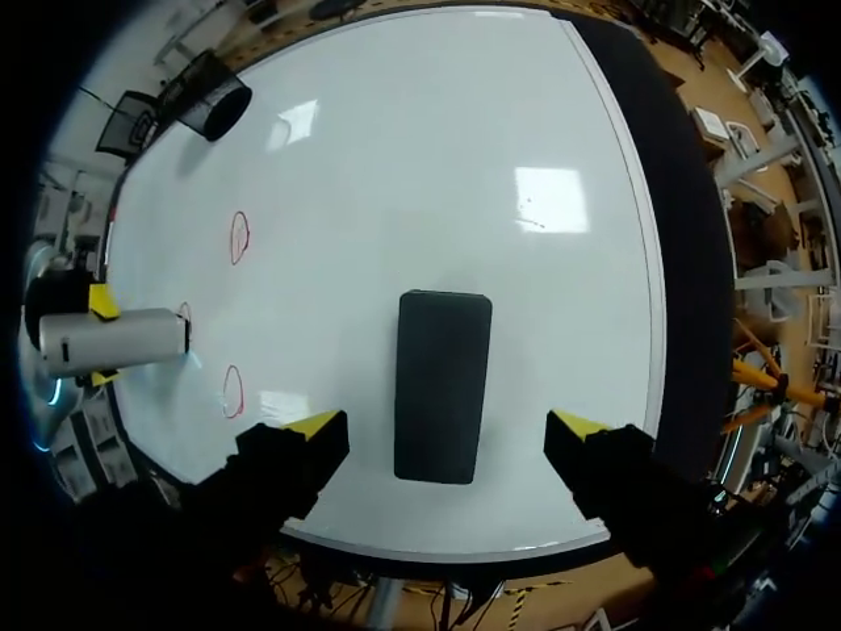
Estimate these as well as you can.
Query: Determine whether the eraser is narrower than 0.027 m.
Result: no
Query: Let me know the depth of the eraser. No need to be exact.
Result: 0.14 m
